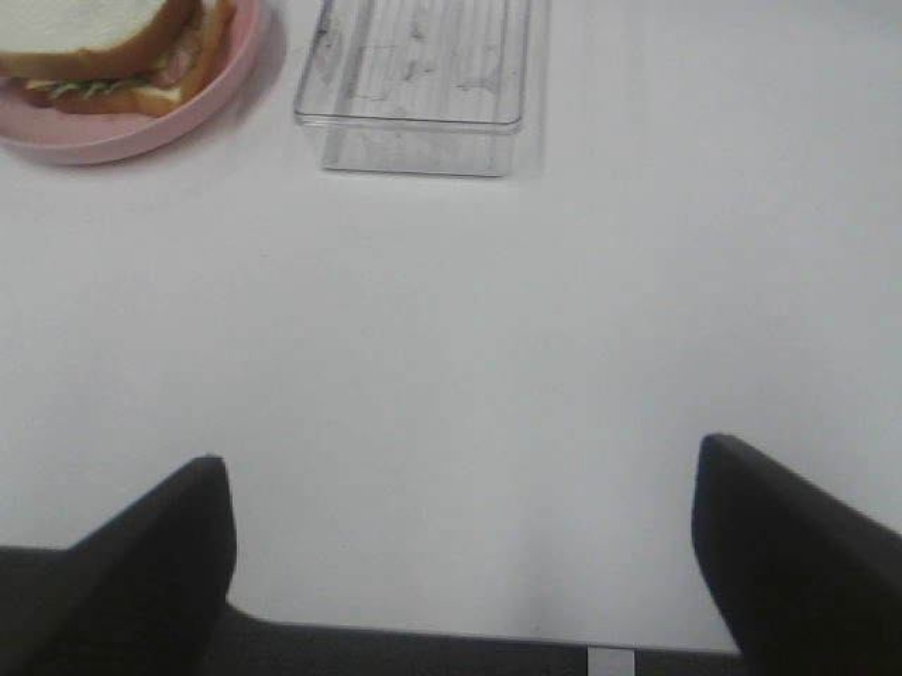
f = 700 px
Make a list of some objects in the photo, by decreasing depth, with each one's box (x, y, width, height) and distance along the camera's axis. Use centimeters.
1. clear plastic container: [295, 0, 236, 176], 47.8 cm
2. pink plate: [0, 0, 261, 165], 45.6 cm
3. sandwich: [0, 0, 234, 117], 42.5 cm

